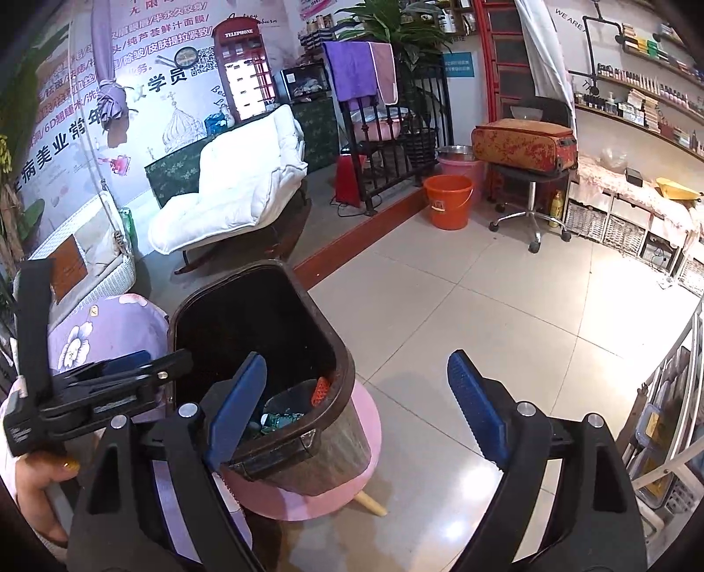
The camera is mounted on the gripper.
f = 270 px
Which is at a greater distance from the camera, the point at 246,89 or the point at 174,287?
the point at 246,89
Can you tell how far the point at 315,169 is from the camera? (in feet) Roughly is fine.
8 feet
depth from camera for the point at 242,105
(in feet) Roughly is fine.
7 feet
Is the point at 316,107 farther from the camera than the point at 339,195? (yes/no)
yes
